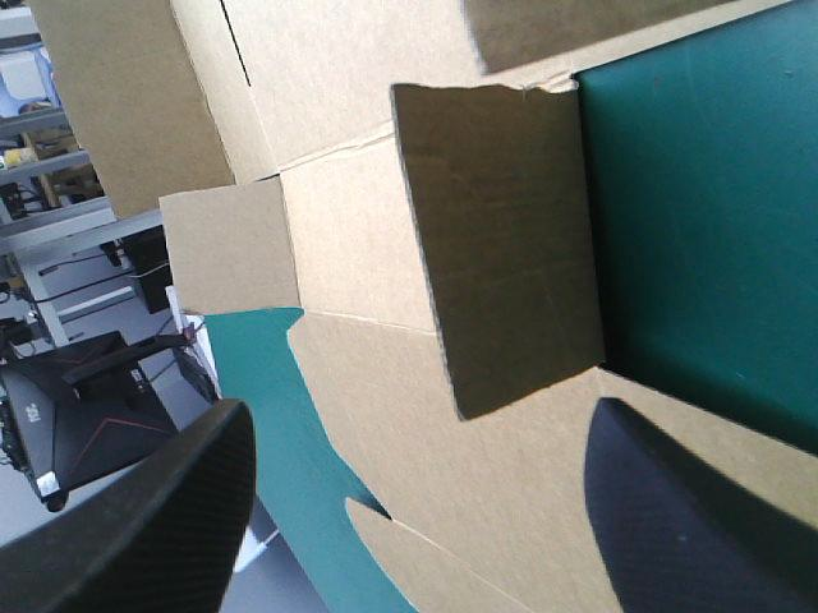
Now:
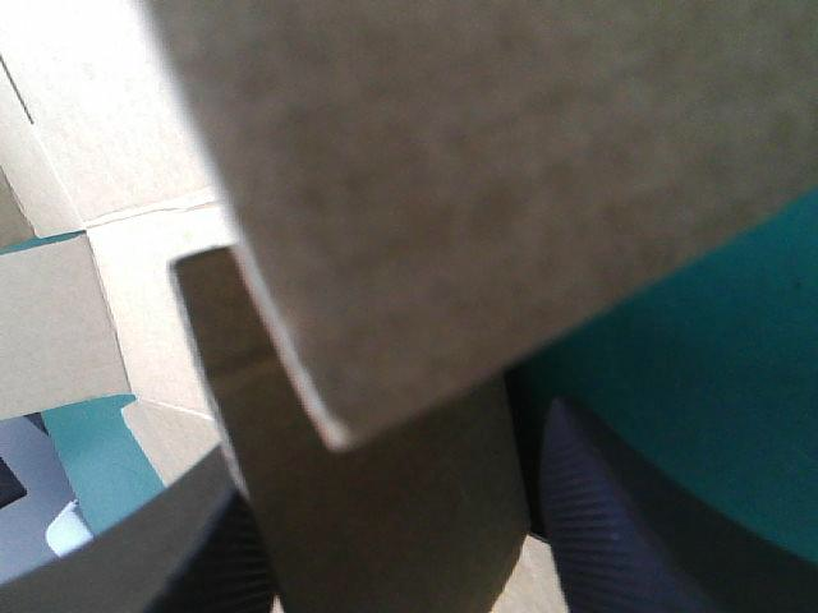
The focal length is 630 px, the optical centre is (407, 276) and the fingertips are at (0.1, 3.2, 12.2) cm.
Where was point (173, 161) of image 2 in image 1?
[357, 106]
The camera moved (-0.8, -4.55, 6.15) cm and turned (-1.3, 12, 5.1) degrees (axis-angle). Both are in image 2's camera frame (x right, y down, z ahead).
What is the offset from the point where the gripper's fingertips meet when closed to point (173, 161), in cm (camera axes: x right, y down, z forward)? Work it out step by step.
Same point in image 1: (357, 106)
Lens distortion: small
With the camera's turn undone = (357, 106) rotated by (1.3, -12, -5.1) degrees = (203, 94)
Shift in y = 94 - 161 = -67 px
Pixels from centre = 94 - 276 = -182 px
Depth = (focal length · move down - pixels from centre · move ahead) / shift = (630 · (-4.55) - (-182) · 6.15) / (-67) = (-2866.5 - (-1119.3)) / (-67) = -1747.2 / (-67) = 26.1 cm
Right of the camera = (x - centre x) · depth / focal length = (173 - 407) · 26.1 / 630 = -9.7 cm
Down from the camera = (y - centre y) · depth / focal length = (161 - 276) · 26.1 / 630 = -4.8 cm
Offset = (right, down, depth) - fingertips = (-9.7, -4.8, 26.1) - (0.1, 3.2, 12.2) = (-9.8, -8.0, 13.9) cm
Would the fingertips close on that exact spot? no
